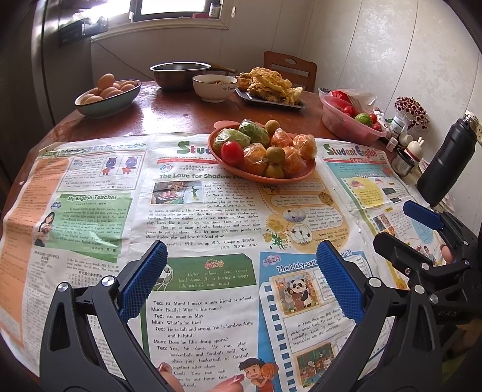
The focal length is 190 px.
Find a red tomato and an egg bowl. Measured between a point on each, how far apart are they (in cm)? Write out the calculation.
Red tomato: pixel (231, 150), depth ≈ 21.1 cm
Egg bowl: pixel (101, 109), depth ≈ 29.0 cm
Offset in the image plane ≈ 32.3 cm
Depth offset = 29.0 − 21.1 = 7.9 cm
Straight-line distance = √(offset in the image plane² + depth offset²) = √(32.3² + 7.9²) = 33.3 cm
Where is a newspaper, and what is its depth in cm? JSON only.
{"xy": [241, 298], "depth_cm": 14.2}
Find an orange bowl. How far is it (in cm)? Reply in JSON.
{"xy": [308, 170], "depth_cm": 24.5}
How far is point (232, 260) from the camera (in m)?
0.17
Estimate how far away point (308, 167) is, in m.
0.25
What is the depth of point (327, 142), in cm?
35.6
